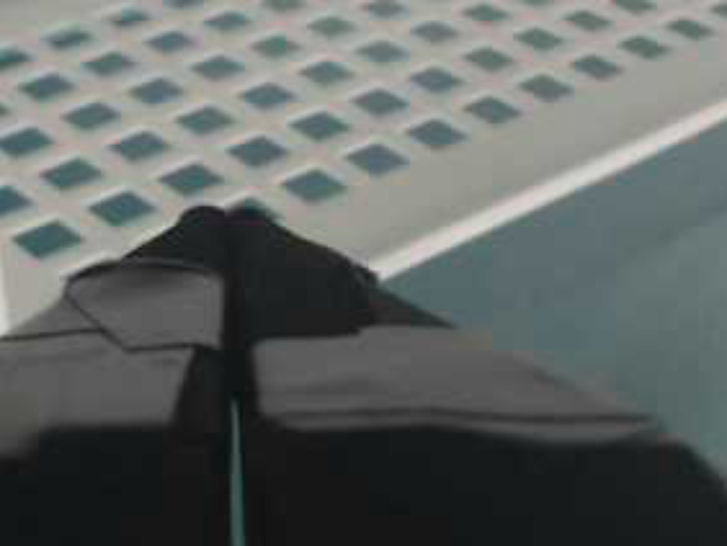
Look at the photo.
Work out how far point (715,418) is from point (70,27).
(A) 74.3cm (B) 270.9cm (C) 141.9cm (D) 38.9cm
(D)
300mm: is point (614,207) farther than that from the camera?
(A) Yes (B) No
(A)
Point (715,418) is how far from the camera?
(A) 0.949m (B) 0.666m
(B)
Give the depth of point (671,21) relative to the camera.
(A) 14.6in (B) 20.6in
(A)
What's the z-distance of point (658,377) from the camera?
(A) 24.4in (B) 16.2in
(A)
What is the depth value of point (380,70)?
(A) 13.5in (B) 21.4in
(A)
